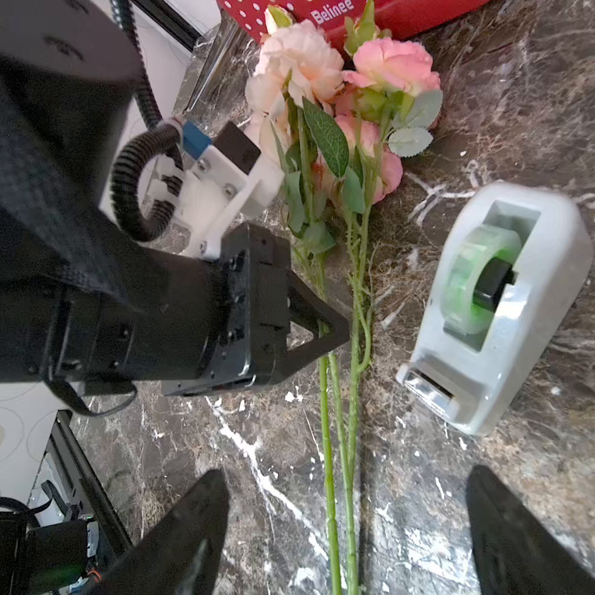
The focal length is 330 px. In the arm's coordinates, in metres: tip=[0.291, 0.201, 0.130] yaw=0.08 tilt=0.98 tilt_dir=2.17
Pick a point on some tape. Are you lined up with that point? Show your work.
Tape: at (491, 242)
Spot straight below the gripper: (477, 457)
Offset right in the picture ≈ 0.035 m
Offset up in the picture ≈ 0.087 m
Picture right, in the arm's axes = (cos(yaw), sin(yaw)) = (cos(0.08), sin(0.08)) = (0.997, 0.080)
Picture up, in the arm's axes = (-sin(yaw), cos(yaw)) = (-0.080, 0.997)
Move = offset right · picture right + offset up · picture up = 0.035 · (0.997, 0.080) + 0.087 · (-0.080, 0.997) = (0.028, 0.090) m
Target = tip + move = (0.291, 0.201) + (0.028, 0.090) = (0.319, 0.291) m
Distance to move = √(0.028² + 0.090²) = 0.094 m
Lined up (within 0.02 m)? 0.094 ≥ 0.02, so no
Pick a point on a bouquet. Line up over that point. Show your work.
Bouquet: at (335, 168)
Spot straight below the gripper: (477, 457)
Offset right in the picture ≈ -0.047 m
Offset up in the picture ≈ 0.159 m
Picture right, in the arm's axes = (cos(yaw), sin(yaw)) = (cos(0.08), sin(0.08)) = (0.997, 0.080)
Picture up, in the arm's axes = (-sin(yaw), cos(yaw)) = (-0.080, 0.997)
Move = offset right · picture right + offset up · picture up = -0.047 · (0.997, 0.080) + 0.159 · (-0.080, 0.997) = (-0.060, 0.155) m
Target = tip + move = (0.291, 0.201) + (-0.060, 0.155) = (0.231, 0.356) m
Distance to move = √((-0.060)² + 0.155²) = 0.166 m
Lined up before the move (within 0.02 m)? 0.166 ≥ 0.02, so no
